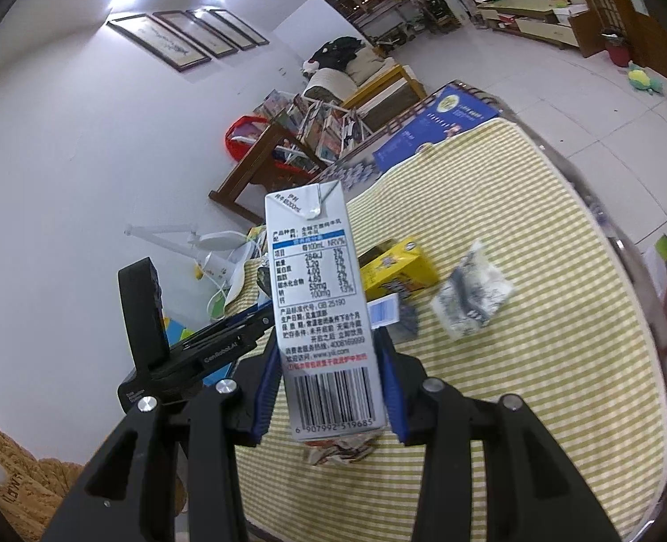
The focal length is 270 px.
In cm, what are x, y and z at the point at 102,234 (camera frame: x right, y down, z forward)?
(-66.4, -10.2, 57.5)

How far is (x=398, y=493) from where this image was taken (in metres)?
0.201

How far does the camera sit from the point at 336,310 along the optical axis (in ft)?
0.360

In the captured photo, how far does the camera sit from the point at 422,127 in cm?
49.6

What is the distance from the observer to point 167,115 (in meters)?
0.894

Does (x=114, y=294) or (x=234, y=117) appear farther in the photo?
(x=234, y=117)

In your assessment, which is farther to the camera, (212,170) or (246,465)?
(212,170)

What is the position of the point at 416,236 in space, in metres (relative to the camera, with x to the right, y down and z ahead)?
(0.117, -0.049, 0.374)

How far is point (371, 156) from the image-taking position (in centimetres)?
61.5

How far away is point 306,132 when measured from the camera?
4.170 feet

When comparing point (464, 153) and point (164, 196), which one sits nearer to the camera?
point (464, 153)

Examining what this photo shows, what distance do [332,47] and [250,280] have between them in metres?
3.284

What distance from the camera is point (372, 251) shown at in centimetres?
37.8

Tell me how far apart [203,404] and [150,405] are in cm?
1.9

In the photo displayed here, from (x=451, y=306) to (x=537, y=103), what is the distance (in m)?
1.901

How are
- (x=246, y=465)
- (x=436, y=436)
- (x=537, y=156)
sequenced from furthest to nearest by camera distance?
(x=246, y=465), (x=537, y=156), (x=436, y=436)

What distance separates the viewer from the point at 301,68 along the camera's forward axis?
254.4 cm

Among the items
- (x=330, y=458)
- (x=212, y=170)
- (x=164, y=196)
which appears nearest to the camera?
(x=330, y=458)

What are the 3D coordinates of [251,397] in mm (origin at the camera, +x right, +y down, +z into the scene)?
(-25, 39, 75)

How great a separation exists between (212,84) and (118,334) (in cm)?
144.1

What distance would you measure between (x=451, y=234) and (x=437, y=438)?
314 millimetres

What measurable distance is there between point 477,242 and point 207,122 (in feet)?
4.288

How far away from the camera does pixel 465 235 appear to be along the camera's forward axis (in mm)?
311
